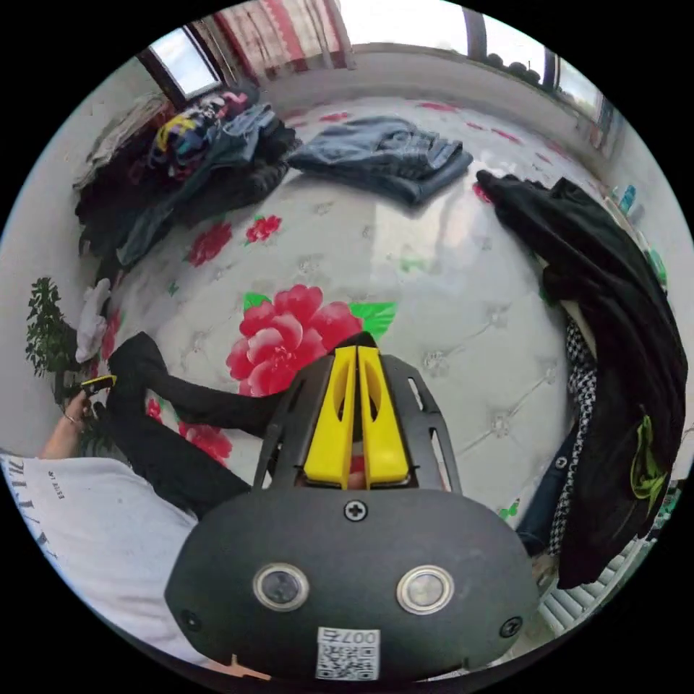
The picture puts the spot at (395, 193) at a depth of twelve inches.
Comparing the spot at (512, 407) and the spot at (323, 261), the smaller distance from the camera belongs to the spot at (512, 407).
The z-distance from the camera to the spot at (285, 259) is twelve inches.
The distance between the camera and the spot at (352, 319) comes out to ten inches.
Relative to the camera, the spot at (224, 230) sits at a depth of fourteen inches.
